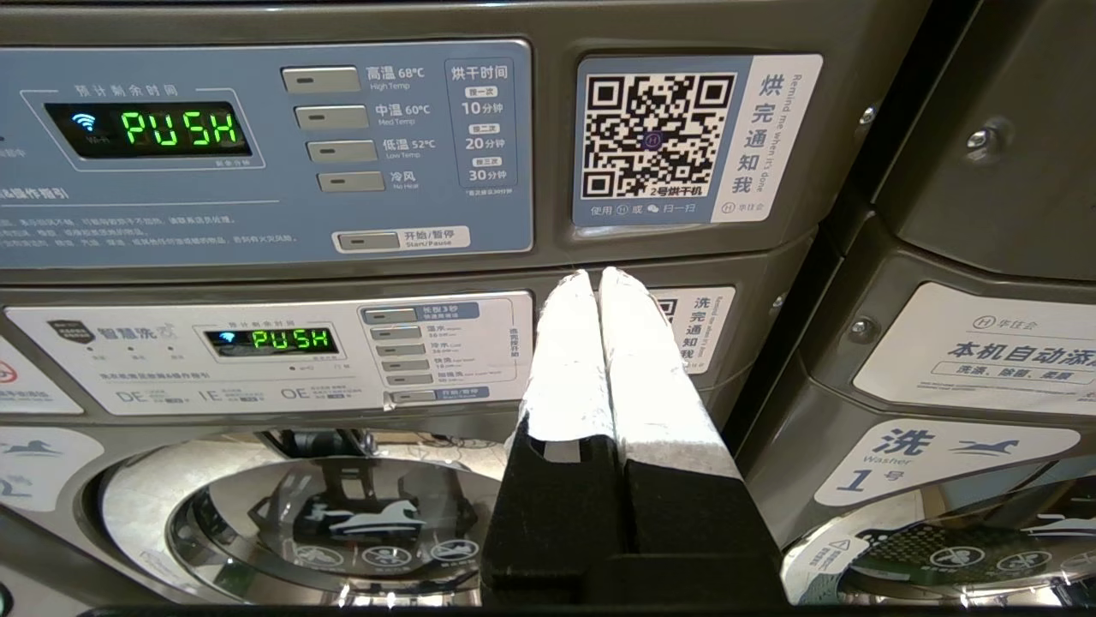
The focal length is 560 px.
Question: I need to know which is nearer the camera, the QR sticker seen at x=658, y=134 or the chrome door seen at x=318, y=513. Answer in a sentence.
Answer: Of the QR sticker seen at x=658, y=134 and the chrome door seen at x=318, y=513, nearest the camera position is the QR sticker.

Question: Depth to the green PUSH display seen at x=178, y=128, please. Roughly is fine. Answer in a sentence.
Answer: The camera depth at the green PUSH display seen at x=178, y=128 is 22 cm.

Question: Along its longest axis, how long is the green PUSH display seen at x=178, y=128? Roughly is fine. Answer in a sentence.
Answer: Based on the photo, the length of the green PUSH display seen at x=178, y=128 is estimated at 7 cm.

